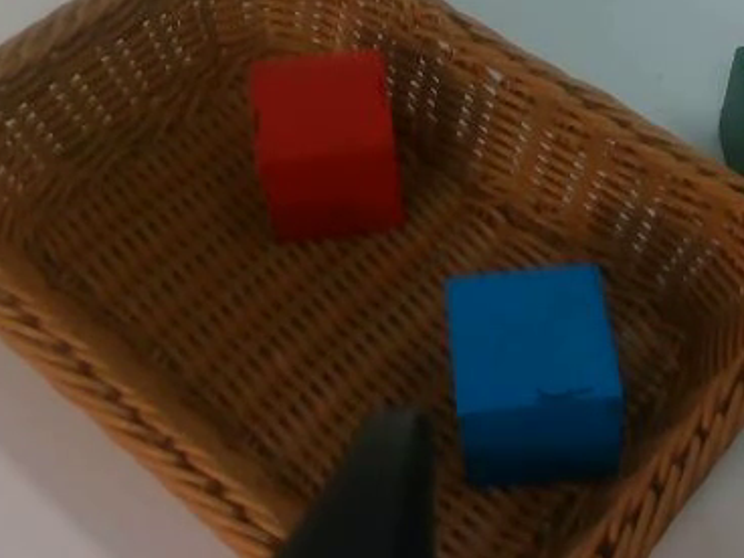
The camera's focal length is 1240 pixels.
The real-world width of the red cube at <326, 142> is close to 51 mm.
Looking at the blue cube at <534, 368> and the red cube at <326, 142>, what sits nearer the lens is the blue cube.
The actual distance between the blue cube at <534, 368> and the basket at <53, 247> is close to 201 mm.
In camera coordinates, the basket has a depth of 469 mm.
